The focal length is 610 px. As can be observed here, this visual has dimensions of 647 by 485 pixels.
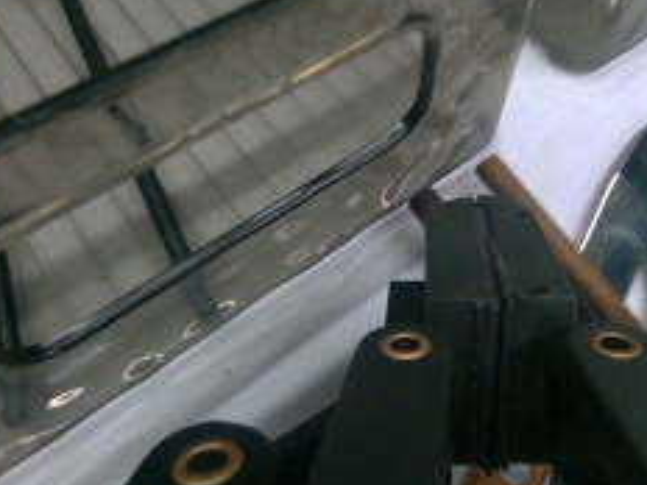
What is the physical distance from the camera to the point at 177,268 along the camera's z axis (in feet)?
0.364

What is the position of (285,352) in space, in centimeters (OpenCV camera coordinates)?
(-0.8, 2.4, 13.8)

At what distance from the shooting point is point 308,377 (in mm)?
135

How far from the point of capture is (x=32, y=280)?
148 mm

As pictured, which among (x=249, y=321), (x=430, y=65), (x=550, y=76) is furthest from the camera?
(x=550, y=76)

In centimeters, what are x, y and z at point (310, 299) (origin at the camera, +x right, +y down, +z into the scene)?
(-0.2, 1.3, 14.3)

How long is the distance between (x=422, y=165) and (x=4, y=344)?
9.6cm

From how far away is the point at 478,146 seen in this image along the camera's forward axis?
153 millimetres

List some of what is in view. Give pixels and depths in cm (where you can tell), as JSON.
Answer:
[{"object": "smoky grey translucent plastic bin", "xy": [177, 112], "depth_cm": 8.0}, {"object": "slim wooden chopsticks", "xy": [584, 271]}]

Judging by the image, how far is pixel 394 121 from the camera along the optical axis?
16.2 cm

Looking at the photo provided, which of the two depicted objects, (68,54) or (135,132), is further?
(68,54)

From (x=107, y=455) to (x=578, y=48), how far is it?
15.3 centimetres

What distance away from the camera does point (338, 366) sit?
0.444 feet

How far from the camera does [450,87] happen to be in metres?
0.120

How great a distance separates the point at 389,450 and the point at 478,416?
0.088 ft

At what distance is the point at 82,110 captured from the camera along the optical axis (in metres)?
0.072

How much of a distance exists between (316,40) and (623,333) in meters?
0.056

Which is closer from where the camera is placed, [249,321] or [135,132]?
[135,132]
